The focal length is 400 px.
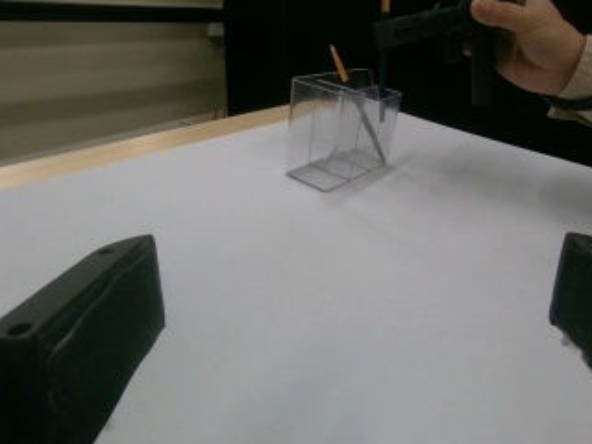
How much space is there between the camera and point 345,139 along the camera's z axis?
38.9 cm

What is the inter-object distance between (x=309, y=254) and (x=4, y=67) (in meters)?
1.377

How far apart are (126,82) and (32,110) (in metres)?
0.345

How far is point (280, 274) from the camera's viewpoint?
0.290 meters

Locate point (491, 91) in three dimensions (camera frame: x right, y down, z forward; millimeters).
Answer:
(212, -142, 423)

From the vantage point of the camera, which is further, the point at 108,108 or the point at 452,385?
the point at 108,108

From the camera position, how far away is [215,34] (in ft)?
5.766

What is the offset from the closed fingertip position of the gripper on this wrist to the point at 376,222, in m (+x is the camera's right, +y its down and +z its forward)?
(0.058, -0.007, 0.251)

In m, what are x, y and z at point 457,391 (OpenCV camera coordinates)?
(0.090, 0.094, 0.217)

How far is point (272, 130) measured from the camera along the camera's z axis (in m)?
0.550

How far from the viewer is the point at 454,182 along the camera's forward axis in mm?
456

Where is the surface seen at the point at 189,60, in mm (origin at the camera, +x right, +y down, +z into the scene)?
(-454, -696, 1746)

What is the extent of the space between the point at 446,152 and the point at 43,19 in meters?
0.959

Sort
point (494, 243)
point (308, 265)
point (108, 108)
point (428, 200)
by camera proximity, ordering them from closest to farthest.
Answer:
1. point (308, 265)
2. point (494, 243)
3. point (428, 200)
4. point (108, 108)

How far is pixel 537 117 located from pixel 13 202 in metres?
0.954

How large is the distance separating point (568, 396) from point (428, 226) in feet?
0.591

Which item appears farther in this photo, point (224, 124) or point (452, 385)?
point (224, 124)

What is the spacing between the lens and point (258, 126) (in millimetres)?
614

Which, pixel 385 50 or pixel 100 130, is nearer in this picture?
pixel 385 50

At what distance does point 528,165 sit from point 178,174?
0.447 m

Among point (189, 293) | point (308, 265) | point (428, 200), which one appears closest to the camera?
point (189, 293)

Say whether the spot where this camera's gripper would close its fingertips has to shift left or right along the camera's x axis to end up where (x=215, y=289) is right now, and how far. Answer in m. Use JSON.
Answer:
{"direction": "left", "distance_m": 0.069}

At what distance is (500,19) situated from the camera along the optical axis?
354 mm

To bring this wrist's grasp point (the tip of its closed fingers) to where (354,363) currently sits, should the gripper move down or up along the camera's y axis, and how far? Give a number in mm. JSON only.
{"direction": "down", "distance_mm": 73}

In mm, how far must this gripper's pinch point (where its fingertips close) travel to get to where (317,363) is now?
134

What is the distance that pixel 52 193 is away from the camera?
35.7cm

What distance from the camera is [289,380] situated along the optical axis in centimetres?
21.5
